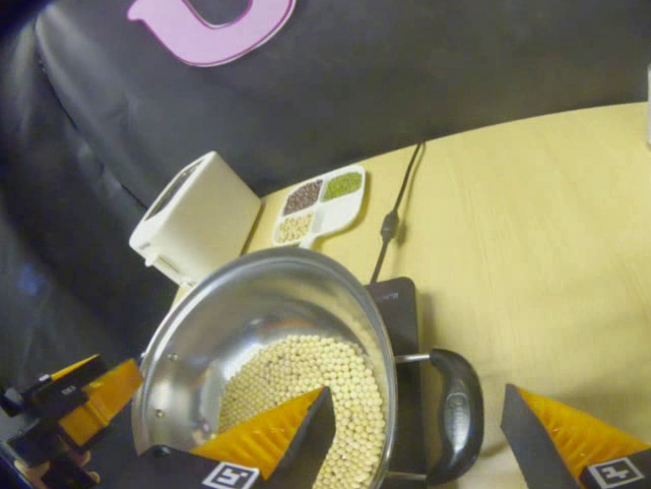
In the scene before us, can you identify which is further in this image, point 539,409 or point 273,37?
point 273,37

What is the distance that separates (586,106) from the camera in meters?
0.384

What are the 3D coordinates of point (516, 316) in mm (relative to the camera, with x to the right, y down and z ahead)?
(173, 76, 256)

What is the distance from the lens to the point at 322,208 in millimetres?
505

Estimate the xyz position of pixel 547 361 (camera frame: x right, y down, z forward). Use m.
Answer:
(0.181, 0.113, 0.210)

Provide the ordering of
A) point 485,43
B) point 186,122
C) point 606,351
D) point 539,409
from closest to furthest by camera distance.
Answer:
point 539,409 < point 606,351 < point 485,43 < point 186,122

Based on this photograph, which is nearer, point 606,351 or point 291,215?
point 606,351

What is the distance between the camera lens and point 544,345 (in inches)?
8.72

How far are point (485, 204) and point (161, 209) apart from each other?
0.488 m

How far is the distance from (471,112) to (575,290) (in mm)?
385

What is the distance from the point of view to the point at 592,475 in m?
0.043

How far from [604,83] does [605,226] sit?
1.134 feet

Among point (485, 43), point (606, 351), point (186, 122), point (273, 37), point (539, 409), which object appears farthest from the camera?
point (186, 122)

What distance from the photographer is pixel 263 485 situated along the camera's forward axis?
0.230ft

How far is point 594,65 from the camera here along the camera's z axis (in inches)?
12.42

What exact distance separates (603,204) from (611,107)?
300mm

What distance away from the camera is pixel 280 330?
30.0 cm

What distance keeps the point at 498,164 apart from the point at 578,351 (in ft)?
1.049

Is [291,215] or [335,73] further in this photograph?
[291,215]

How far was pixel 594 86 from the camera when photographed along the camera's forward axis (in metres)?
0.348

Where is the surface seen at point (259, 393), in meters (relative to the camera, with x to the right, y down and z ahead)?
(-0.070, 0.154, 0.274)

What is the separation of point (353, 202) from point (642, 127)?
49.1cm

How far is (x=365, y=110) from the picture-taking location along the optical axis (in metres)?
0.505
